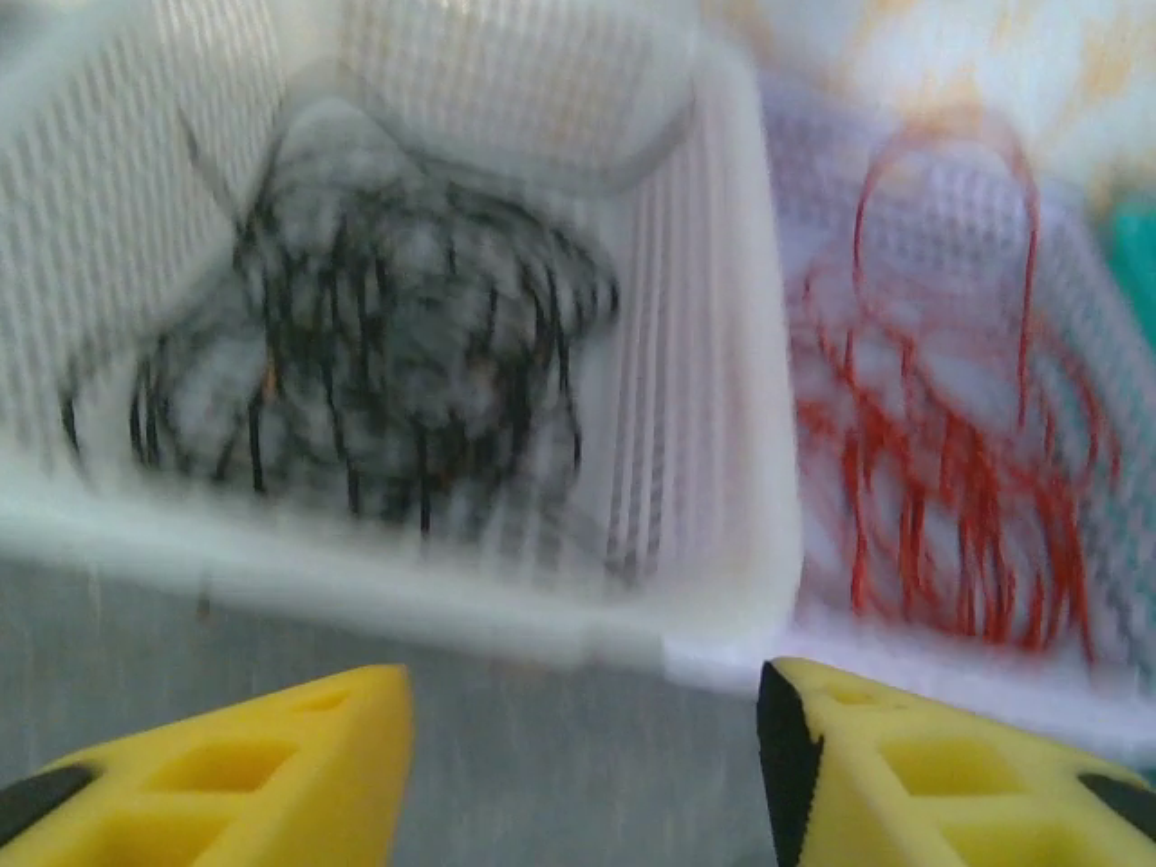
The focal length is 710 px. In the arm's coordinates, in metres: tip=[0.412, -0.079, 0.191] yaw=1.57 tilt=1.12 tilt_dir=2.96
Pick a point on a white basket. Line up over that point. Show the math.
White basket: at (714, 362)
Where the gripper would land: (404, 846)
Offset right in the image ~ 0.083 m
Offset up in the image ~ 0.154 m
Image right, in the arm's axes = (cos(yaw), sin(yaw)) = (cos(1.57), sin(1.57)) = (0.001, 1.000)
Image up, in the arm's axes = (-sin(yaw), cos(yaw)) = (-1.000, 0.001)
Move = offset right * image right + offset up * image up = 0.083 * (0.001, 1.000) + 0.154 * (-1.000, 0.001) = (-0.154, 0.083) m
Goal = tip + move = (0.412, -0.079) + (-0.154, 0.083) = (0.258, 0.004) m
Length of the move = sqrt((-0.154)**2 + 0.083**2) = 0.175 m
Lined up before the move (within 0.02 m)? 0.175 >= 0.02, so no
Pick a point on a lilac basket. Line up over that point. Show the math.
Lilac basket: at (813, 199)
Where the gripper would land: (404, 846)
Offset right in the image ~ 0.204 m
Offset up in the image ~ 0.366 m
Image right, in the arm's axes = (cos(yaw), sin(yaw)) = (cos(1.57), sin(1.57)) = (0.001, 1.000)
Image up, in the arm's axes = (-sin(yaw), cos(yaw)) = (-1.000, 0.001)
Move = offset right * image right + offset up * image up = 0.204 * (0.001, 1.000) + 0.366 * (-1.000, 0.001) = (-0.366, 0.204) m
Goal = tip + move = (0.412, -0.079) + (-0.366, 0.204) = (0.046, 0.125) m
Length of the move = sqrt((-0.366)**2 + 0.204**2) = 0.419 m
Lined up before the move (within 0.02 m)? 0.419 >= 0.02, so no
